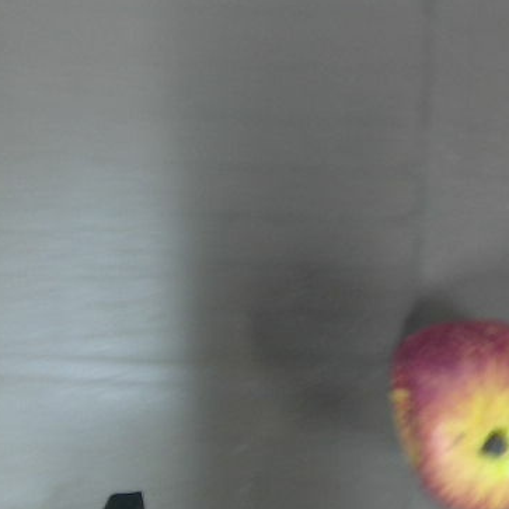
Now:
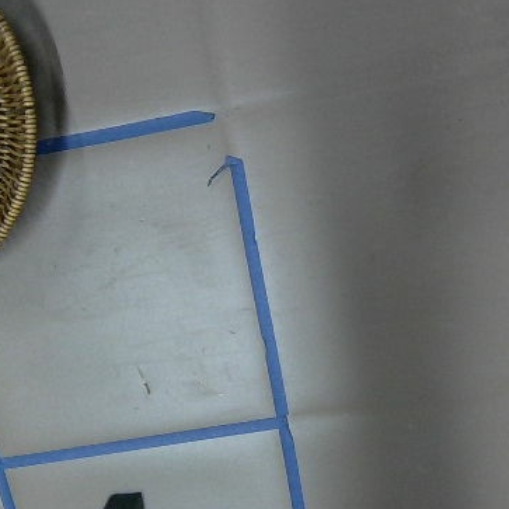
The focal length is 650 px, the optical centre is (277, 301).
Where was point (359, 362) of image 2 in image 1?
out of view
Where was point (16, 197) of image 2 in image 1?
out of view
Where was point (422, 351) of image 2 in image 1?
out of view
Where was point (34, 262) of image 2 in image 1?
out of view
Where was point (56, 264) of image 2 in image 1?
out of view
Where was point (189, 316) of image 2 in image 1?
out of view
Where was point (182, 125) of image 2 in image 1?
out of view
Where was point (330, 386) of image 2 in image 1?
out of view
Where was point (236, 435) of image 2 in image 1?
out of view
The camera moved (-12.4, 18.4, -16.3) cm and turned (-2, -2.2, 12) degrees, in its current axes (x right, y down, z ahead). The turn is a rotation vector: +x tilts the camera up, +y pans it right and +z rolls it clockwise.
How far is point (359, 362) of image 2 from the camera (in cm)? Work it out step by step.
Same point in image 1: out of view, so can't triangulate
Depth by eye ≈ 49.4 cm
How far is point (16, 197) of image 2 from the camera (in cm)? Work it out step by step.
Same point in image 1: out of view, so can't triangulate
Depth by eye ≈ 43.8 cm
